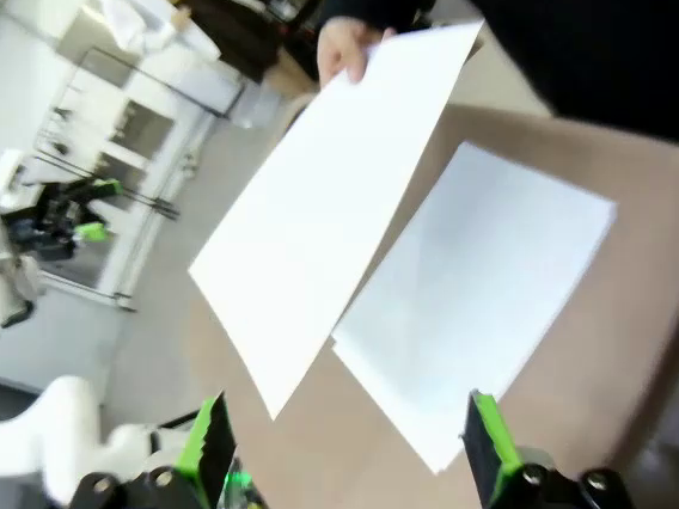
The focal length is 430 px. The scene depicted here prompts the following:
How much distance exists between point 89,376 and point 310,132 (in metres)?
4.951

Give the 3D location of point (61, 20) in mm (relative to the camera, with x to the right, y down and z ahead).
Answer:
(-2525, -2158, 2941)

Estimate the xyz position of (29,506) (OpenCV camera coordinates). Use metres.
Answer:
(-2.747, 2.161, 2.602)

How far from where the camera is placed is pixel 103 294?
412.2cm

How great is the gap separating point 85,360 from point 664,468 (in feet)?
16.562

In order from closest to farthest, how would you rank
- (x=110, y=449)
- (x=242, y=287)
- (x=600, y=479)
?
1. (x=600, y=479)
2. (x=242, y=287)
3. (x=110, y=449)

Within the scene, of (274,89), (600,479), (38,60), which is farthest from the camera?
(38,60)

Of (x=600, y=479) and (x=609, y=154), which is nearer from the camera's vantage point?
(x=600, y=479)

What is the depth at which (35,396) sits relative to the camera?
3.833 metres

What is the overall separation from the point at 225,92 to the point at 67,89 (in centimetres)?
154.0

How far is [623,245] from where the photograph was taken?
322 millimetres

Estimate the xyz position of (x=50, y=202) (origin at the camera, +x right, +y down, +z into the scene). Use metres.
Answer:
(-0.402, -0.077, 0.507)

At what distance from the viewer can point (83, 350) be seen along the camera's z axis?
408.2 centimetres

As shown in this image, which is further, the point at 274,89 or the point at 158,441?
the point at 274,89

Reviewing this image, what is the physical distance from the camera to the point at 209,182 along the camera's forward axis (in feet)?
11.880

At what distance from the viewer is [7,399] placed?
345.0cm

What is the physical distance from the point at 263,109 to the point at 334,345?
296.2 centimetres

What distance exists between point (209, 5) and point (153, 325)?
2.731 meters

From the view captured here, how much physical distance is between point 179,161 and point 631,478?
4365 millimetres

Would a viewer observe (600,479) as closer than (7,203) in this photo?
Yes

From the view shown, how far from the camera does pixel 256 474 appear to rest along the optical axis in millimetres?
557

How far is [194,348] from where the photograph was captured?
0.812 m

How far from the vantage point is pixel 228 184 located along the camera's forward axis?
3304mm
